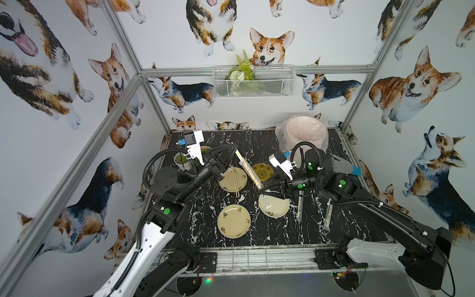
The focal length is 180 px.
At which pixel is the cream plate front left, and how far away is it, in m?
(233, 219), 0.857 m
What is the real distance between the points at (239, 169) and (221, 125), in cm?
38.8
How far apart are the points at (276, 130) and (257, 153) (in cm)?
22.3
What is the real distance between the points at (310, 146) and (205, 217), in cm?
62.8
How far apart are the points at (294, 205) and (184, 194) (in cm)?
60.5
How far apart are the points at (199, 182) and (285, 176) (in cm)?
25.6
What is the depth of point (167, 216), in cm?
45.2
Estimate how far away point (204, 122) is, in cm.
125.7
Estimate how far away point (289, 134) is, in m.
0.884
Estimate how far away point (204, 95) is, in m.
1.092
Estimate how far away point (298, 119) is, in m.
0.962
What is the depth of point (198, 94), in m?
1.086
